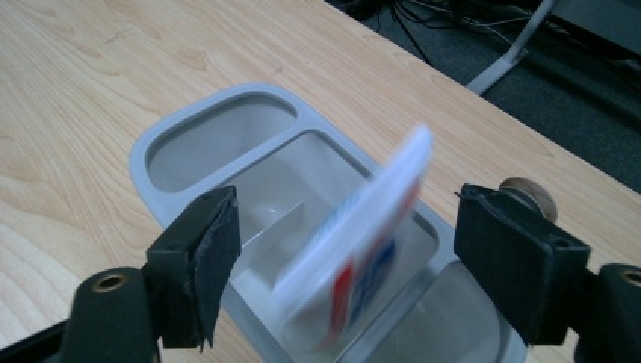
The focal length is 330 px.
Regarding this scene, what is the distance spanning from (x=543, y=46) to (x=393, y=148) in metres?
1.753

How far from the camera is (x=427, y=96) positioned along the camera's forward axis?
0.329 metres

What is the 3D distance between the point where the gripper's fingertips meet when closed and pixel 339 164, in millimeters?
42

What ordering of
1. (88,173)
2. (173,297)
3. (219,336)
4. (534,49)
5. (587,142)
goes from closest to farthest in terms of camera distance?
1. (173,297)
2. (219,336)
3. (88,173)
4. (587,142)
5. (534,49)

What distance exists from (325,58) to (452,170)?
172mm

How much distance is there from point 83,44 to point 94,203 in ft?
0.605

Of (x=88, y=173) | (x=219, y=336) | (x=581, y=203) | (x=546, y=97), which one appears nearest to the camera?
(x=219, y=336)

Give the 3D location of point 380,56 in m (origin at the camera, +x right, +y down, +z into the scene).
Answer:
(0.065, -0.135, 0.355)

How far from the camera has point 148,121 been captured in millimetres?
276

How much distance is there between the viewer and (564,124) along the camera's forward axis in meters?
1.301

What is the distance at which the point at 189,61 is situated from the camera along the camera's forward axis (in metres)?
0.320

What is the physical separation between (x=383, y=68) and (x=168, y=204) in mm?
287

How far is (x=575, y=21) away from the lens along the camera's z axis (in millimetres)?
1236

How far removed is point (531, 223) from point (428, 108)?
0.868ft

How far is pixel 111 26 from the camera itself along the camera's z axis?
0.335 metres

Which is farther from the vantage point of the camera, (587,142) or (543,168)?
(587,142)

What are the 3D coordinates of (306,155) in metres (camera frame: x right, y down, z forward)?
(-0.007, -0.013, 0.161)

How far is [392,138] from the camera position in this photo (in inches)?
11.58

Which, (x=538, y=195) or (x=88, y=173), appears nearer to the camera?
(x=88, y=173)

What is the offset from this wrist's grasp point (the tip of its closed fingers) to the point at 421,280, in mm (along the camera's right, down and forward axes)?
(26, 28, 0)

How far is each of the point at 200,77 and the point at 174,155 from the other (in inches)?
7.80

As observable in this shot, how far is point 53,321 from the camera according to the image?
0.192m

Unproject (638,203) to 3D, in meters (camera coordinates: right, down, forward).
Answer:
(0.277, 0.019, 0.284)

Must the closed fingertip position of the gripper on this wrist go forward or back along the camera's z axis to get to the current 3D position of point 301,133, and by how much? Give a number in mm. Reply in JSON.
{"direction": "forward", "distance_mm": 33}

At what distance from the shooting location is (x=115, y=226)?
0.741 ft

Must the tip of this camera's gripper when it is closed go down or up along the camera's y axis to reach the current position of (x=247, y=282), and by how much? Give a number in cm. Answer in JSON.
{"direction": "down", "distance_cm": 5.7}

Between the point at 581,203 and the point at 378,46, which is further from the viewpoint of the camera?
the point at 378,46
